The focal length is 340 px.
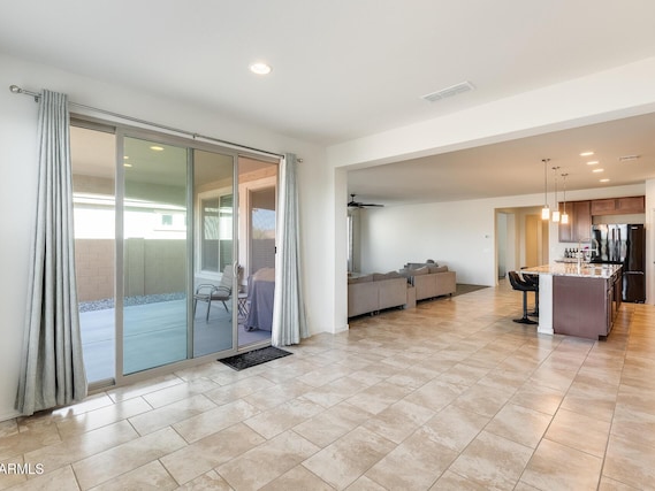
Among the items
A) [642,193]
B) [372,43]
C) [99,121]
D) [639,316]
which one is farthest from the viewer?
[642,193]

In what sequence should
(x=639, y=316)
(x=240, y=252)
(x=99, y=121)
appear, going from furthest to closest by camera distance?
(x=639, y=316)
(x=240, y=252)
(x=99, y=121)

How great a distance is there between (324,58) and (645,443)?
3.53 meters

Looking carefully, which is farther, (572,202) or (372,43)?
(572,202)

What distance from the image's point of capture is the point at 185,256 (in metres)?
3.70

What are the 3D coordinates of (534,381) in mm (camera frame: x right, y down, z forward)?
(2017, 1321, 3317)

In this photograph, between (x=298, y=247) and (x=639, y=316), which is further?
(x=639, y=316)

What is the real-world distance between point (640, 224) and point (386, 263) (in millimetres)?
6979

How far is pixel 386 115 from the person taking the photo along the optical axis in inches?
151

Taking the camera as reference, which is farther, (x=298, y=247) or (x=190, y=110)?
(x=298, y=247)

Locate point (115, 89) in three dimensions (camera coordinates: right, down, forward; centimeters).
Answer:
(-193, -143, 314)

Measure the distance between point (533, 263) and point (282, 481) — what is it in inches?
534

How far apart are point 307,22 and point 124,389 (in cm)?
341

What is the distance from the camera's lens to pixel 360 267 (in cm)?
1328

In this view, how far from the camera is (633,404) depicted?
284 cm

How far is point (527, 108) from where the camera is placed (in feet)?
10.6

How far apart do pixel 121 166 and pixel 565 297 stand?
586 cm

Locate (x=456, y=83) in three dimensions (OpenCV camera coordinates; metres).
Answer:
(1.15, -1.45, 3.04)

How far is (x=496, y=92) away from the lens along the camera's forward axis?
10.6 ft

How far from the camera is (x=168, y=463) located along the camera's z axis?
2100 mm

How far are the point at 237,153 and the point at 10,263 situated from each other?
235 cm

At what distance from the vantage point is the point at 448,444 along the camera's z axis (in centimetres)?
230

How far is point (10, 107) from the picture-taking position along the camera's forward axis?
2.64 m
